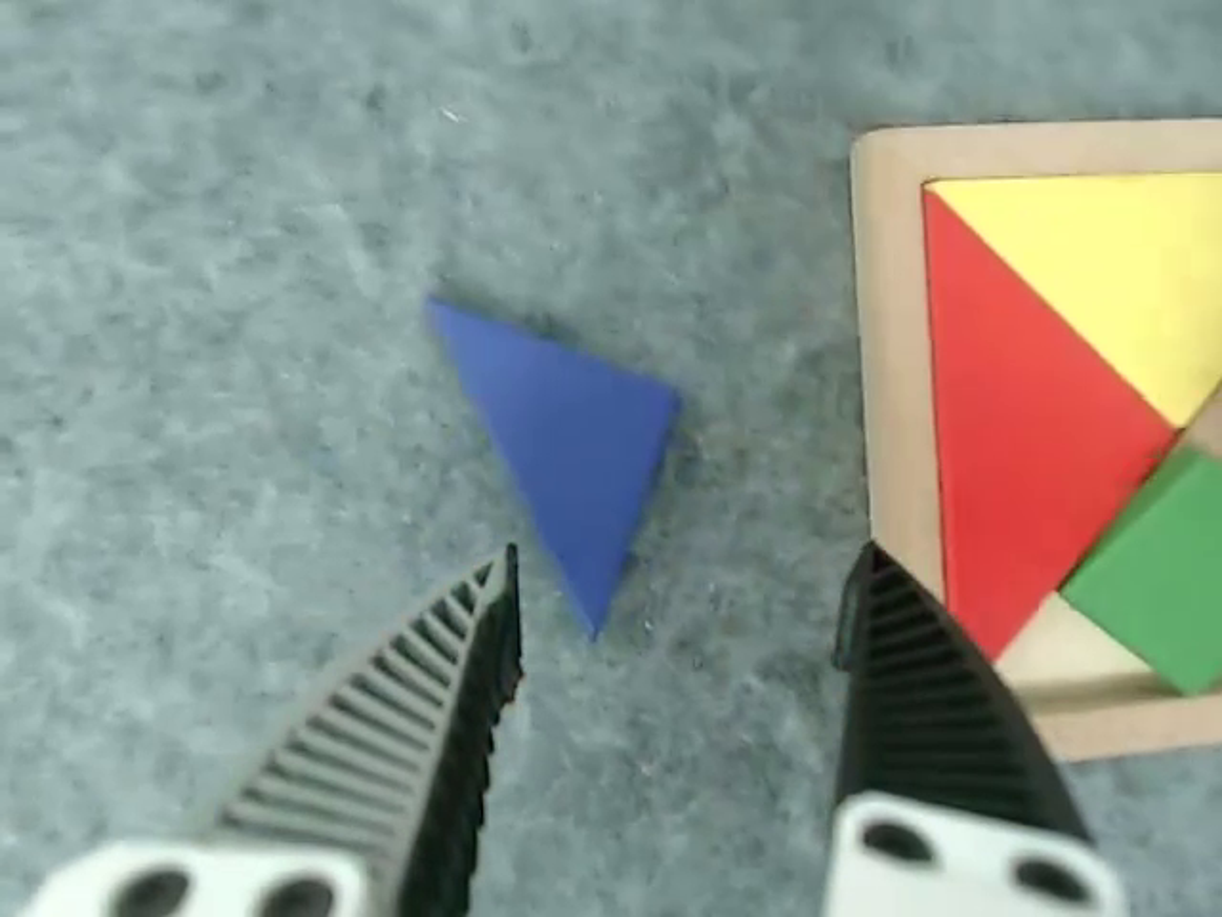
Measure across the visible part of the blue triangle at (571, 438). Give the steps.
Actual size ≈ 3.2 cm
Edges: (510, 469), (670, 388)
Size in the image = √((670 − 510)² + (469 − 388)²) = 179 px
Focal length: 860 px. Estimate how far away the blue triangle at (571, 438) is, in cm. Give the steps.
Depth = focal length × actual size ÷ size in the image = 860 × 3.2 ÷ 179 = 15.4 cm
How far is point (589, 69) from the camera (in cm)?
16.1
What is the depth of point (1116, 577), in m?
0.16
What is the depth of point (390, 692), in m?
0.10
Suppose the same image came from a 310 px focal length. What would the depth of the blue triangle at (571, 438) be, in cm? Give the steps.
Depth = focal length × actual size ÷ size in the image = 310 × 3.2 ÷ 179 = 5.5 cm
